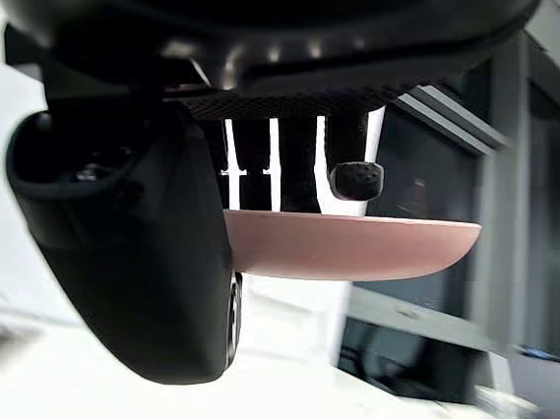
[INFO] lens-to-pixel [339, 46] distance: 53 millimeters.
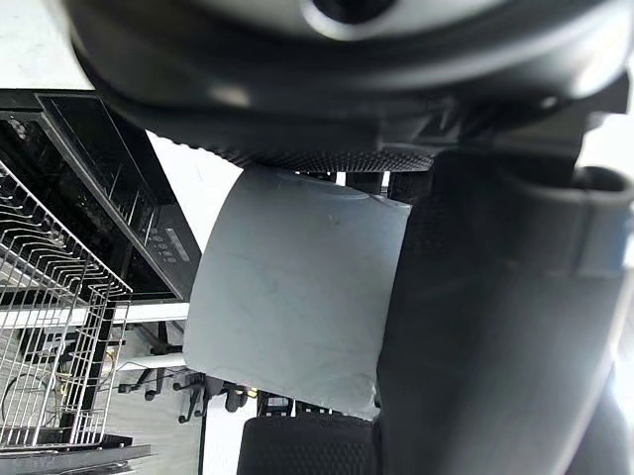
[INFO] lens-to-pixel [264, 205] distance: 71 millimeters.
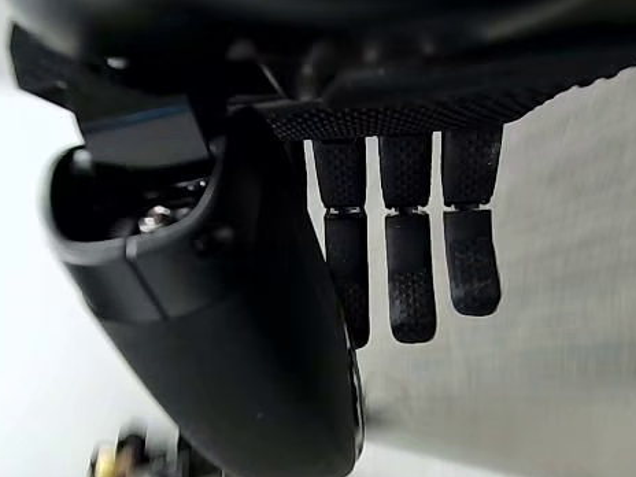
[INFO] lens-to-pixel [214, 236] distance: 52 millimeters.
